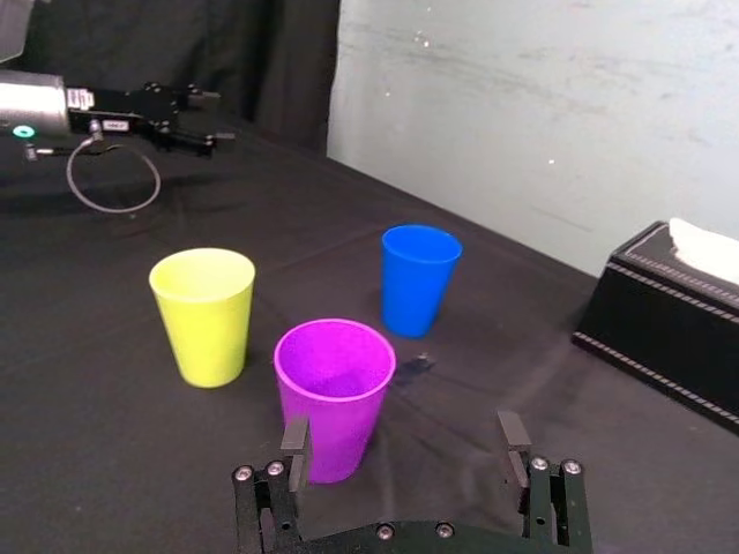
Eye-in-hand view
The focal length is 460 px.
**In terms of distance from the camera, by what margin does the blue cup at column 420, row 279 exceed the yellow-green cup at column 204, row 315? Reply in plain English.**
Behind the yellow-green cup at column 204, row 315, at a greater camera distance, sits the blue cup at column 420, row 279, by 0.081 m.

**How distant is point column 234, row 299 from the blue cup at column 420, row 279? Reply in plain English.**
The direct distance between the blue cup at column 420, row 279 and point column 234, row 299 works out to 0.142 m.

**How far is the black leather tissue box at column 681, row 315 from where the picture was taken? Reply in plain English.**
The black leather tissue box at column 681, row 315 lies at roughly 0.341 m from the camera.

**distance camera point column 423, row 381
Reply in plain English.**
The depth of point column 423, row 381 is 0.349 m.

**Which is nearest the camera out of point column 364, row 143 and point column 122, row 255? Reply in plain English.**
Measured from the camera, the closer of point column 364, row 143 and point column 122, row 255 is point column 122, row 255.

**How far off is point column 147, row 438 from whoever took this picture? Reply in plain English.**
Point column 147, row 438 sits 0.276 m from the camera.

